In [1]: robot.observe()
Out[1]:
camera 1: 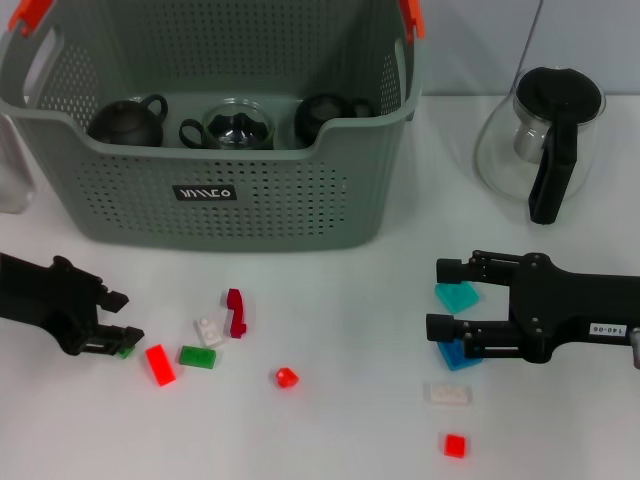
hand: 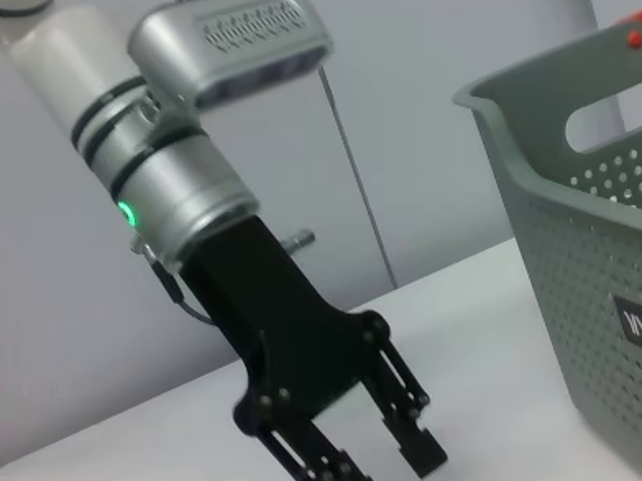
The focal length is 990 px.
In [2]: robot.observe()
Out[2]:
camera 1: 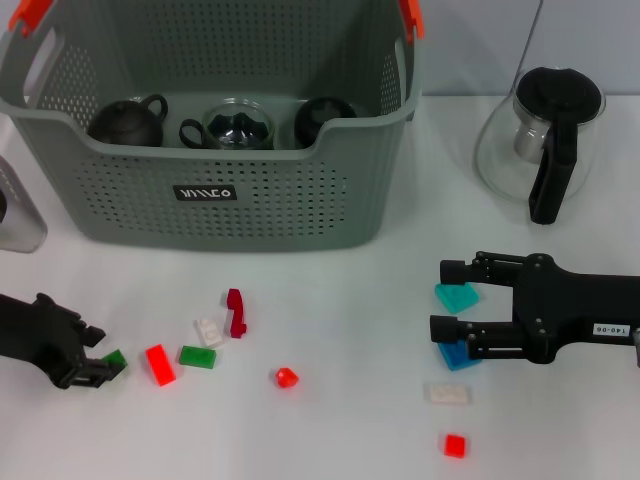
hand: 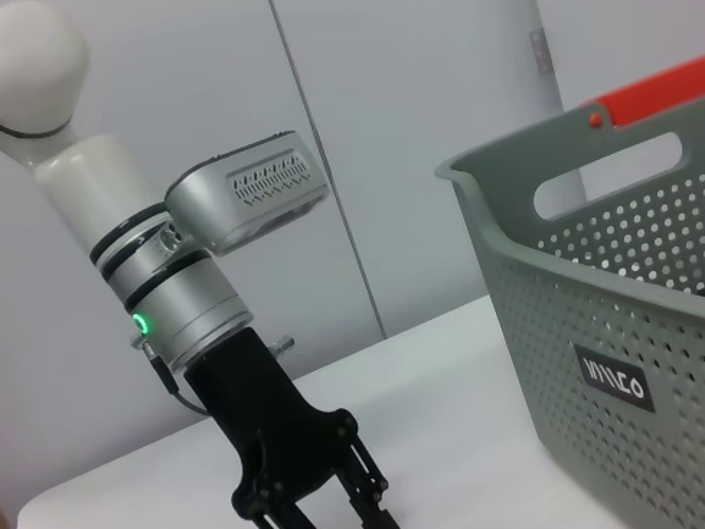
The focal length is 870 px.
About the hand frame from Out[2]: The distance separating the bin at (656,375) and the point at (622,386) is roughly 0.034 metres.
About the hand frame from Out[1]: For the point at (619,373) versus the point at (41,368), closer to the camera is the point at (619,373).
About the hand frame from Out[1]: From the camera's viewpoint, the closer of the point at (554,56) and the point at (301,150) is the point at (554,56).
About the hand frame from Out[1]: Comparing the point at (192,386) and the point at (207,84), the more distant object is the point at (192,386).
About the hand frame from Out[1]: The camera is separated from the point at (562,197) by 0.430 metres.
